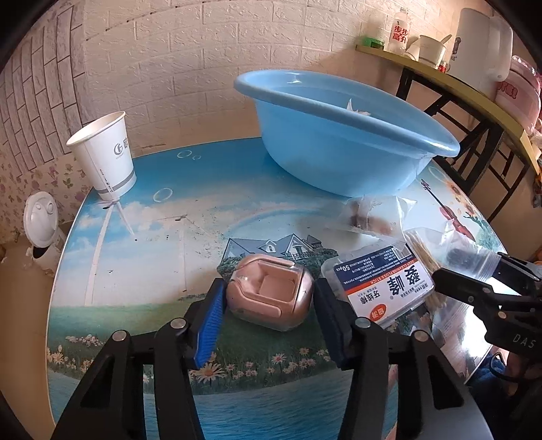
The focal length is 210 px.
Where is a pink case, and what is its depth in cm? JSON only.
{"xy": [269, 296], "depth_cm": 10.5}
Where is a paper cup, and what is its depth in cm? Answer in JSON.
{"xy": [105, 156], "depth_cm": 14.7}
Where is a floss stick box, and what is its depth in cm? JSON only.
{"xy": [383, 284], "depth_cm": 11.2}
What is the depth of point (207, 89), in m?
0.515
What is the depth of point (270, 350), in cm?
10.8
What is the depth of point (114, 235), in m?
0.154
